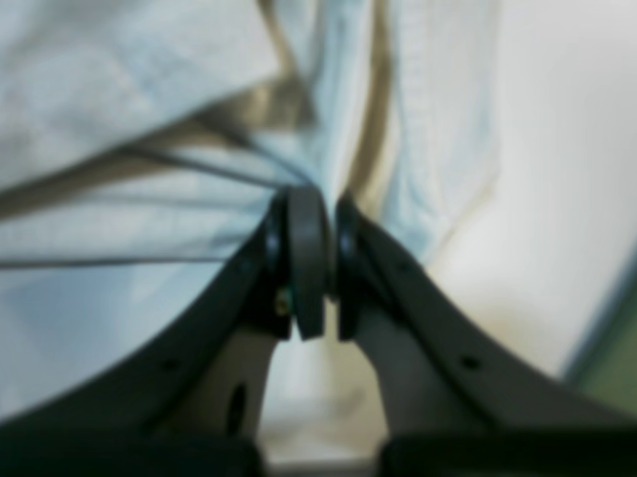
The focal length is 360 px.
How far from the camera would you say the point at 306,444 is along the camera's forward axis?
6.45 inches

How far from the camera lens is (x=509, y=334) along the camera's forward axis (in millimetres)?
161

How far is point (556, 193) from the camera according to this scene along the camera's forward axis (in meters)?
0.134

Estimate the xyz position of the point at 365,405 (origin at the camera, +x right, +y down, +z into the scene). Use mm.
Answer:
(21, 74, 159)

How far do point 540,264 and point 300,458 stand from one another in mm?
136

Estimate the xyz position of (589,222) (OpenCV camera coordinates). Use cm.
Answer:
(10.9, -0.6, 14.3)

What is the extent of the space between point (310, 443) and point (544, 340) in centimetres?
11.8

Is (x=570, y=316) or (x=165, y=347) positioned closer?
(x=165, y=347)

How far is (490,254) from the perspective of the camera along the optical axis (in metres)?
0.140

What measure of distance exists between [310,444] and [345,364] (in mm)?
48

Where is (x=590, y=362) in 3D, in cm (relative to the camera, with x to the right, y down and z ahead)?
(13.7, 6.3, 17.9)

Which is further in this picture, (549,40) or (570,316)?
(570,316)

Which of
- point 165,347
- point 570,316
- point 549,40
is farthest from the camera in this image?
point 570,316

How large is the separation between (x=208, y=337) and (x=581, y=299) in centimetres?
16.9

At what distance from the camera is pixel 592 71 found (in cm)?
11.7

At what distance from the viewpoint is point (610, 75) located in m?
0.118

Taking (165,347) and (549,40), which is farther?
(549,40)

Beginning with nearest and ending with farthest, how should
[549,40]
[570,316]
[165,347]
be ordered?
1. [165,347]
2. [549,40]
3. [570,316]

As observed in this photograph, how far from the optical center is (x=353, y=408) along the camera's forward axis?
0.521ft

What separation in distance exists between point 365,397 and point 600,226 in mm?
121

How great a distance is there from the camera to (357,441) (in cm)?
16.9

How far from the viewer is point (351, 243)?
8.6 centimetres
